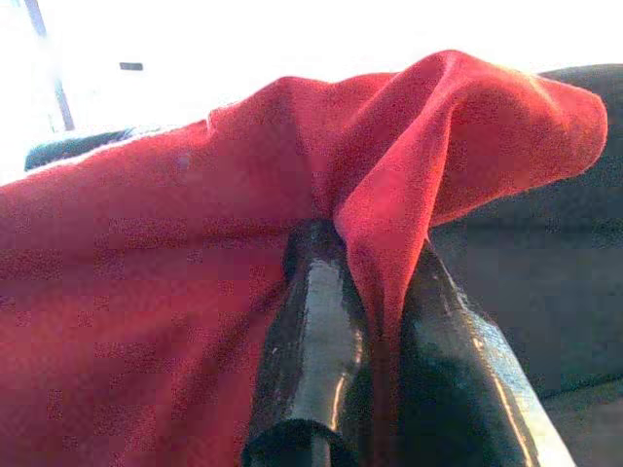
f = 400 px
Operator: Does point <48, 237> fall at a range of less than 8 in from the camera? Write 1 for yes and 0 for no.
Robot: 1
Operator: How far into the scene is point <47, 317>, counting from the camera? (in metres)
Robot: Approx. 0.089 m
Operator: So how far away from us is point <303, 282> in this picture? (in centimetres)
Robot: Approx. 6.1 cm
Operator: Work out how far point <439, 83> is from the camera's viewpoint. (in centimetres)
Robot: Approx. 6.6 cm
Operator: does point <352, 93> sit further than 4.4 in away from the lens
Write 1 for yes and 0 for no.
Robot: 0
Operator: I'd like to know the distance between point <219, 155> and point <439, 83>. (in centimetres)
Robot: Approx. 4.7 cm
